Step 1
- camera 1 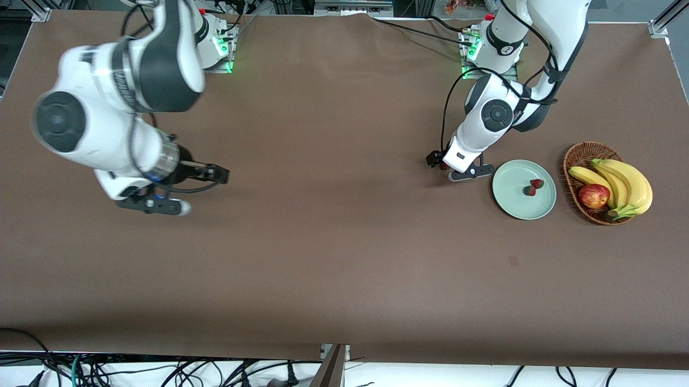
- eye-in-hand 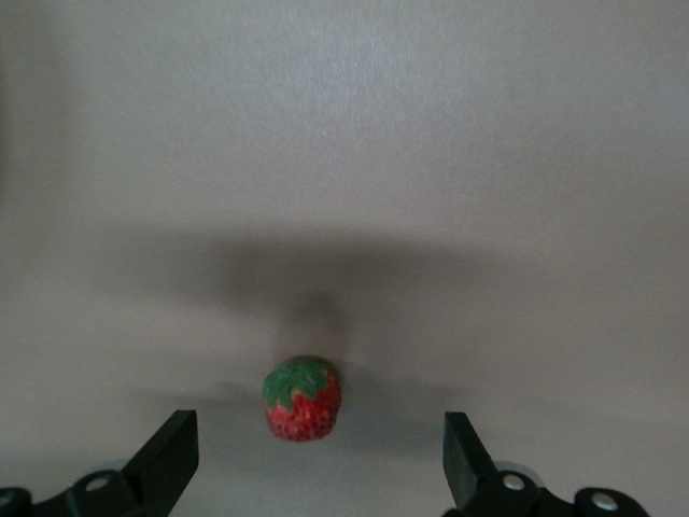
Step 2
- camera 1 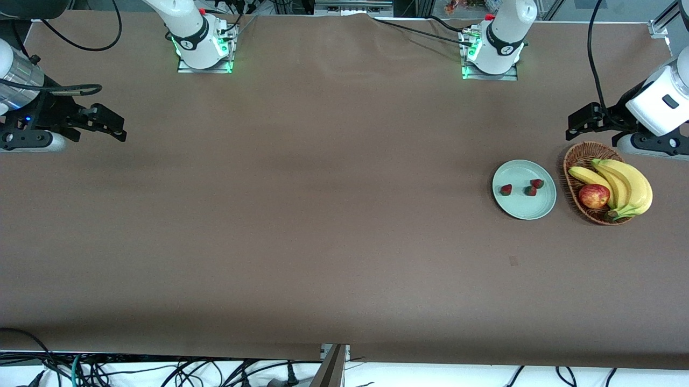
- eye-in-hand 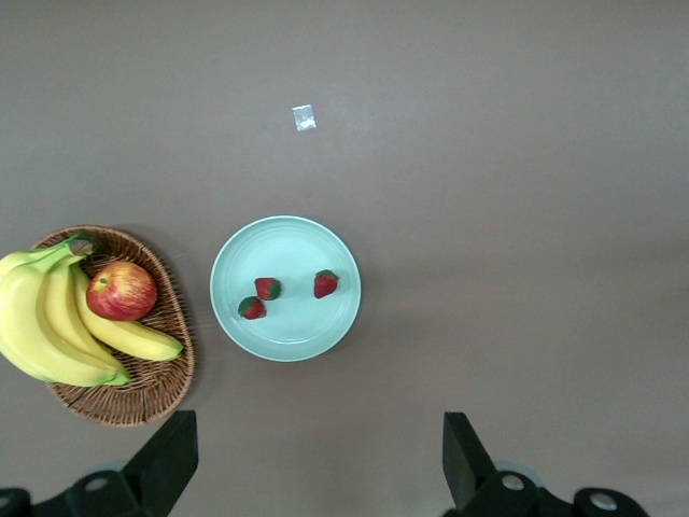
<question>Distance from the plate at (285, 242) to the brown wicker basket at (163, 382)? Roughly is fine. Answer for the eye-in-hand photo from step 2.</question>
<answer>Somewhere around 0.26 meters.</answer>
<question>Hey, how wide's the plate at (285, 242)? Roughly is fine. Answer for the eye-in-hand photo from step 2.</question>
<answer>0.20 meters</answer>
